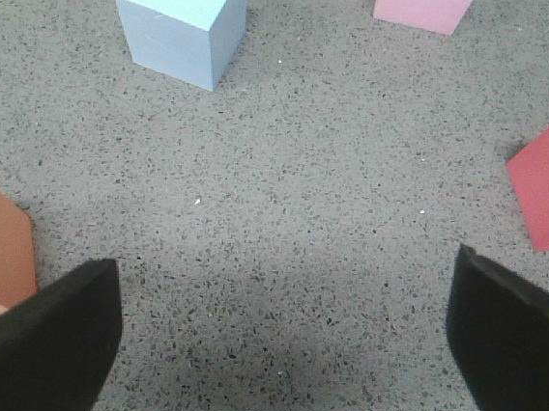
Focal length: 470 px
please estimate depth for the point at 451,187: 0.310 m
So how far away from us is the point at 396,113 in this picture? 0.329 m
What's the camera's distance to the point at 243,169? 0.304 m
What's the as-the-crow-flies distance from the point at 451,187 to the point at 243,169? 0.138 m
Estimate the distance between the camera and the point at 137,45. 0.308 m
